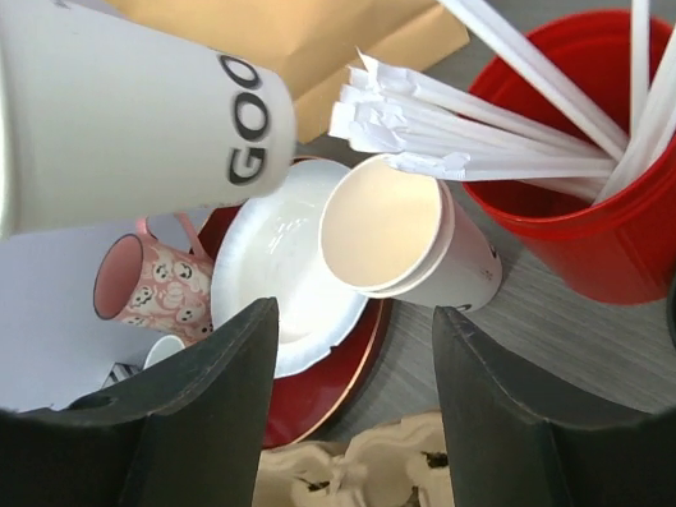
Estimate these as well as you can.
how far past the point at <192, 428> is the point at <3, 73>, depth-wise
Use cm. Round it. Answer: 6cm
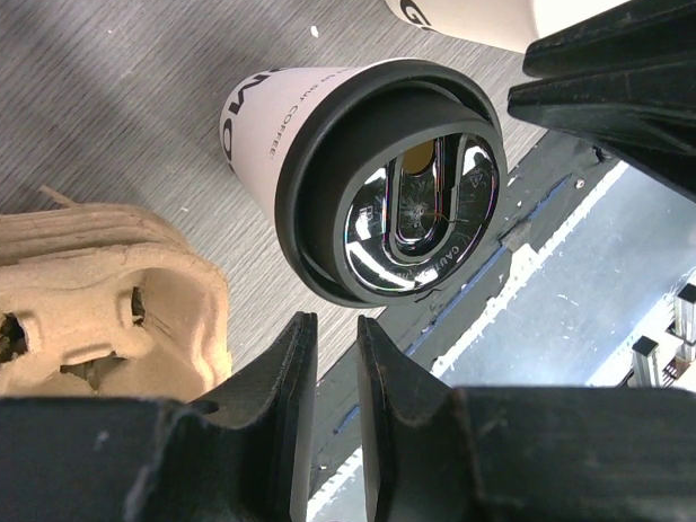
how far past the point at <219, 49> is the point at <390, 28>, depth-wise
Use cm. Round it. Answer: 4cm
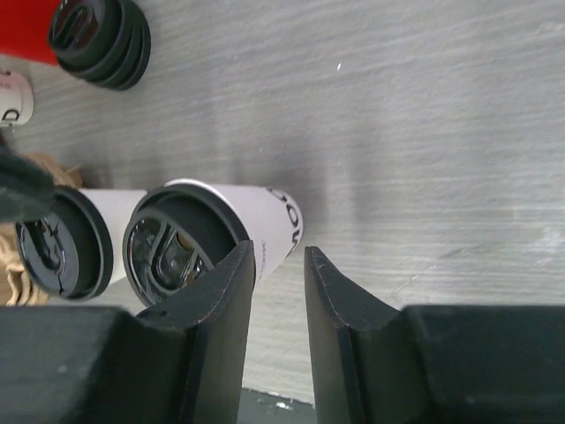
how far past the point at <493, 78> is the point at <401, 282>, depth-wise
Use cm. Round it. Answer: 4cm
